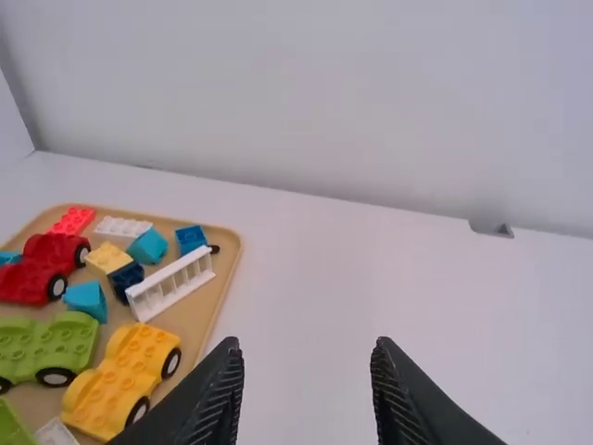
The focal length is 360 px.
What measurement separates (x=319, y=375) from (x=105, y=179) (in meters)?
0.440

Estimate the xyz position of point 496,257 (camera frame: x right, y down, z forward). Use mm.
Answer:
(272, 44, 510)

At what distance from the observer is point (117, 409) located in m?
0.275

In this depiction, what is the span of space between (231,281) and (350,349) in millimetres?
157

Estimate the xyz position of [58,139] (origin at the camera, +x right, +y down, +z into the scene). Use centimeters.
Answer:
(-41.6, -14.6, 60.6)

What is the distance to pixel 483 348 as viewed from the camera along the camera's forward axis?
39.0 centimetres

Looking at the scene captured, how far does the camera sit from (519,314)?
1.416 ft

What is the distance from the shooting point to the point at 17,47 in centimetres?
52.0

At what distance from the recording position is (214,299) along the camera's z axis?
1.316 feet

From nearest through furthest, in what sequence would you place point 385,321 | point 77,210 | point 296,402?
point 296,402 → point 385,321 → point 77,210

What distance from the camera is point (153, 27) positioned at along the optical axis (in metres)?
0.479

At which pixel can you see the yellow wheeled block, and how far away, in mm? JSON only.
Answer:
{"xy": [120, 378], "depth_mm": 301}

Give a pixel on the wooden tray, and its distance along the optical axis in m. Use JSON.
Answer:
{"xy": [199, 310], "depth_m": 0.389}

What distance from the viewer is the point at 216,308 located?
38.6 cm

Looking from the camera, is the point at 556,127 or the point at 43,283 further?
the point at 556,127

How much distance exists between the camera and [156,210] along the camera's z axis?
1.674 feet

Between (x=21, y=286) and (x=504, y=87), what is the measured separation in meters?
0.610

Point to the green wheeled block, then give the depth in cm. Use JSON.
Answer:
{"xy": [57, 345], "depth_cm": 31.8}

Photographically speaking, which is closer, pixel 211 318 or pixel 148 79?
pixel 211 318

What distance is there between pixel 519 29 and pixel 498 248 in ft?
0.943
